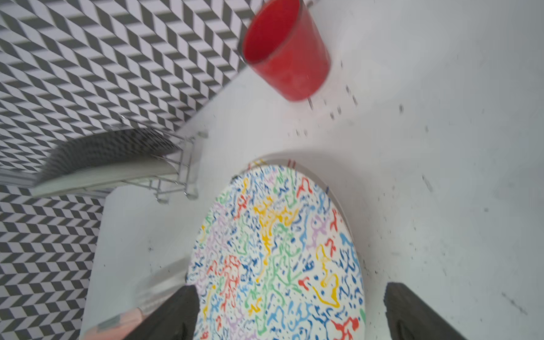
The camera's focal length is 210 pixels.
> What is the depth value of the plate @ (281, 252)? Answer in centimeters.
It's 21.1 cm away.
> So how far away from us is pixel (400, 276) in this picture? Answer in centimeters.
17.4 cm.
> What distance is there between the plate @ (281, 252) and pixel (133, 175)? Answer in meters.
That's roughly 0.241 m.
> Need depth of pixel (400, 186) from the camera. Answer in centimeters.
Approximately 19.0 cm.
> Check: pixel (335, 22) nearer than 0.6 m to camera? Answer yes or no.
Yes
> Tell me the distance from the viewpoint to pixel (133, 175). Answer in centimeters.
Somewhere near 30.1 cm.
